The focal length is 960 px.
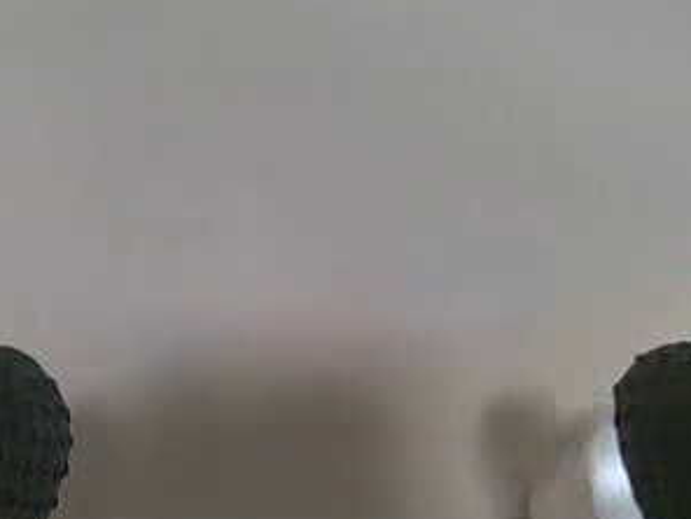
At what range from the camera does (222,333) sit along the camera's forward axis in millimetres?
163

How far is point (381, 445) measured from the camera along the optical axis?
0.155 meters

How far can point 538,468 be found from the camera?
6.09 inches

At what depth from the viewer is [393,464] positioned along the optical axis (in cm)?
15.3

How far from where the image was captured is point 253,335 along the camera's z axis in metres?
0.164

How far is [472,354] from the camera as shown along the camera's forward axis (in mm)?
167

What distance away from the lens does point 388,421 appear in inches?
6.20
